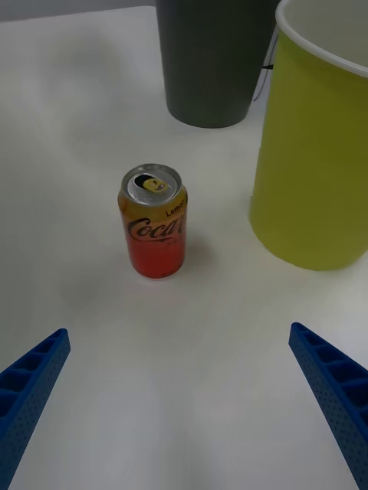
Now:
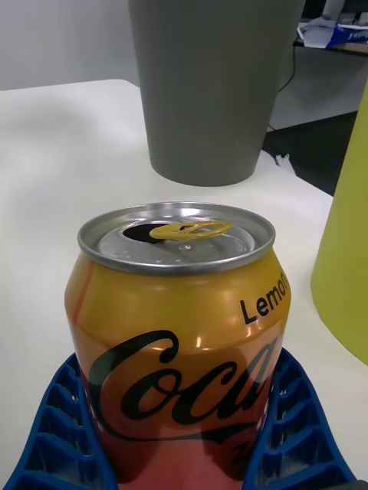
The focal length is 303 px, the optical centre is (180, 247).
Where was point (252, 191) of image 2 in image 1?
[240, 133]
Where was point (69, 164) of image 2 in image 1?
[106, 102]
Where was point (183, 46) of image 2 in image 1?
[188, 23]
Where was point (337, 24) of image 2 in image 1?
out of view
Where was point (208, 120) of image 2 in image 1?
[207, 78]
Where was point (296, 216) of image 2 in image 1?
hidden
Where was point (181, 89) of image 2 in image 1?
[187, 54]
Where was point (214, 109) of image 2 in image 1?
[211, 71]
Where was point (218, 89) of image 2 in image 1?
[213, 56]
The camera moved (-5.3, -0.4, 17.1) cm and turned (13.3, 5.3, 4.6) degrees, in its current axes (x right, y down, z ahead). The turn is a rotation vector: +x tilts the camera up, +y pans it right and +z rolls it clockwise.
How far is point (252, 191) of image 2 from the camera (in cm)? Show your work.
In image 1: (240, 133)
Lens distortion: small
Without the rotation = (240, 133) rotated by (-13.3, -5.3, -4.6) degrees = (203, 206)
Disparity in x = 203 - 252 = -49 px
Pixels from centre = 203 - 180 = 23 px
Depth = (focal length * move right - pixels from centre * move ahead) / disparity = (303 * (-5.3) - 23 * 17.1) / (-49) = (-1605.9 - 393.3) / (-49) = -1999.2 / (-49) = 40.8 cm
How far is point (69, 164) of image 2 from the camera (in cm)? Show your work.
In image 1: (106, 102)
Lens distortion: small
Without the rotation = (106, 102) rotated by (-13.3, -5.3, -4.6) degrees = (74, 185)
Disparity in y = 185 - 164 = 21 px
Pixels from centre = 185 - 247 = -62 px
Depth = (focal length * move down - pixels from centre * move ahead) / disparity = (303 * (-0.4) - (-62) * 17.1) / 21 = (-121.2 - (-1060.2)) / 21 = 939 / 21 = 44.7 cm
